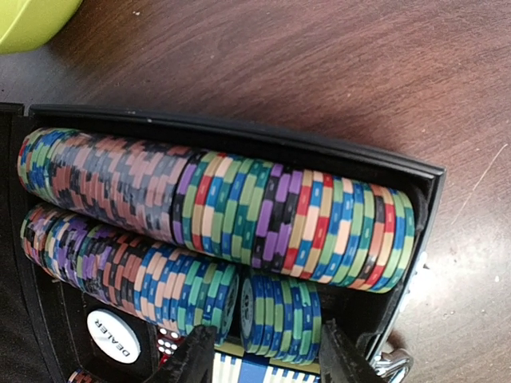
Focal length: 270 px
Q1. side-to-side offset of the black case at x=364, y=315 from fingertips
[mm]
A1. right by 41 millimeters

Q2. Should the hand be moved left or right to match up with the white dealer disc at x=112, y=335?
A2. left

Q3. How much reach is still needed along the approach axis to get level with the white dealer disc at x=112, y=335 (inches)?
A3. 1.3 inches

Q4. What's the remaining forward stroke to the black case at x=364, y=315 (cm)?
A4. 0.8 centimeters

